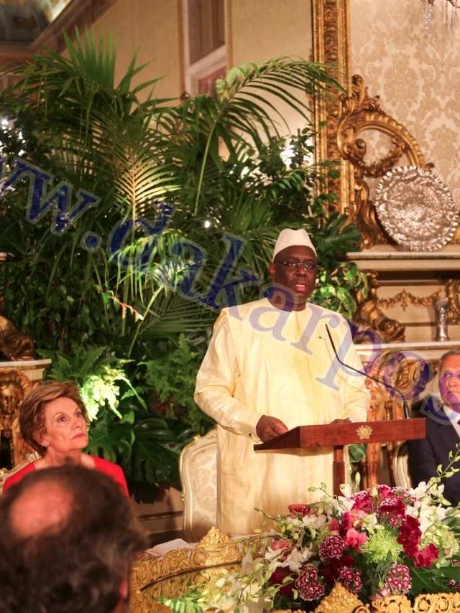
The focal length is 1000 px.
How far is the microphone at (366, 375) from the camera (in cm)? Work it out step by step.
Edges: (329, 341), (410, 413)
Actual size parallel to the image plane ≈ 35.9 cm
Apparent size = √((410 - 329)² + (413 - 341)²) = 108 px
Depth = focal length · actual size / apparent size = 1000 · 35.9 / 108 = 332.4 cm
